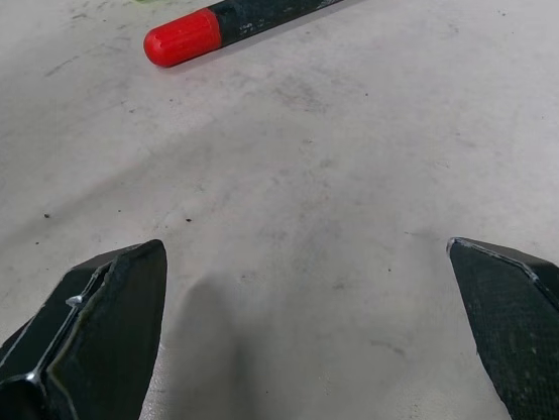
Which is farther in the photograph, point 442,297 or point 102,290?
point 442,297

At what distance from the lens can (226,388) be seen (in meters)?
0.091

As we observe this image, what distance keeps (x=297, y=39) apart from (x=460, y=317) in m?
0.137

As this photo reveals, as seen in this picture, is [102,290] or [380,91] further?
[380,91]

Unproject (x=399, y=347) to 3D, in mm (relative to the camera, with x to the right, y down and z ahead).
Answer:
(29, 34, 98)

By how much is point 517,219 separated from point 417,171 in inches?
1.26

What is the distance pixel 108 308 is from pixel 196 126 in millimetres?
94

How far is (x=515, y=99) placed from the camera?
6.03 inches

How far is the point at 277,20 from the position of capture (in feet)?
0.610

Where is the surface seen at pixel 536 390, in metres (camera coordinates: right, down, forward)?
(0.045, 0.031, 0.071)

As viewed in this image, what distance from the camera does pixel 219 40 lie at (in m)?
0.174

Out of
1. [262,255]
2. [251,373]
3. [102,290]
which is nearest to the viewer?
[102,290]

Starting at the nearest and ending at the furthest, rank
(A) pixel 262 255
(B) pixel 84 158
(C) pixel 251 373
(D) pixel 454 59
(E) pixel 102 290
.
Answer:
(E) pixel 102 290 < (C) pixel 251 373 < (A) pixel 262 255 < (B) pixel 84 158 < (D) pixel 454 59

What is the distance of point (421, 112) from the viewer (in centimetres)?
15.0

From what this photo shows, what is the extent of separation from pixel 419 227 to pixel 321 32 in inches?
4.33

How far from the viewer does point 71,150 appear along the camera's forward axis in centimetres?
14.1

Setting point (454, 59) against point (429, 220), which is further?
point (454, 59)

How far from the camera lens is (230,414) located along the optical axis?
8.8cm

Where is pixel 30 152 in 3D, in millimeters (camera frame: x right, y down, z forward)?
(-91, -21, 140)

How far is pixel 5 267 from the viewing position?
0.364 feet

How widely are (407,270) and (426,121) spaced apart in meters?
0.063

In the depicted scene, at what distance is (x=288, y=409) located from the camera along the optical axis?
89mm

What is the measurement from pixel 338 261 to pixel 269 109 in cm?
6.9
